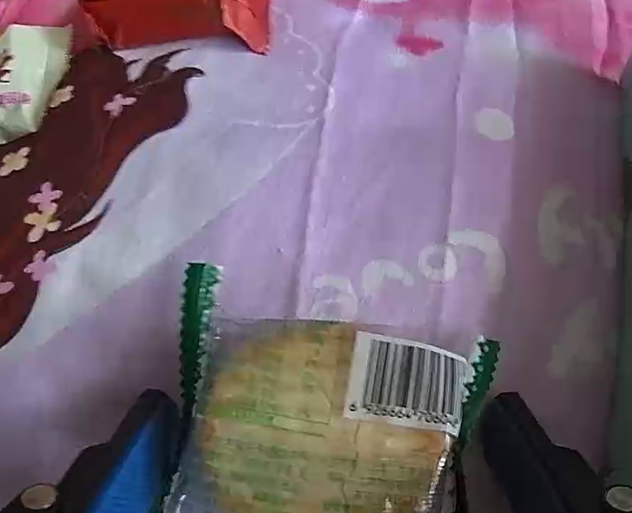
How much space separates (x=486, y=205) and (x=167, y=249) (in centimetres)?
9.4

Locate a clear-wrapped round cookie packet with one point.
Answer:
[317, 437]

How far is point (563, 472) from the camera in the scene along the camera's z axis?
0.254ft

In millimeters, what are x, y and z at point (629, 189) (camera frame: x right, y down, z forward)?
(103, -22, 140)

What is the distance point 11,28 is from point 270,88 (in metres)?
0.114

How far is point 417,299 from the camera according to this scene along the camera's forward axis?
0.130 metres

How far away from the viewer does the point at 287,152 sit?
0.497 feet

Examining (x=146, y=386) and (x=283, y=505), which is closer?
(x=283, y=505)

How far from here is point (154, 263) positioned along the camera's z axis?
13.6 cm

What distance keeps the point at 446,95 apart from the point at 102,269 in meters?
0.125

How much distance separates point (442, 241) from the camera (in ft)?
0.450

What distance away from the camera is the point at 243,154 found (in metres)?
0.151

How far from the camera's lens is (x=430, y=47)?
174 mm

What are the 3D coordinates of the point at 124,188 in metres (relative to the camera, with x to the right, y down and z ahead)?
(-0.059, -0.021, 0.147)

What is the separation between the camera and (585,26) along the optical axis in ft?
0.607

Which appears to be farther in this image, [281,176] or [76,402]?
[281,176]

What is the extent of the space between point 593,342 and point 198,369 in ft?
0.345

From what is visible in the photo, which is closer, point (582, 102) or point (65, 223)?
point (65, 223)
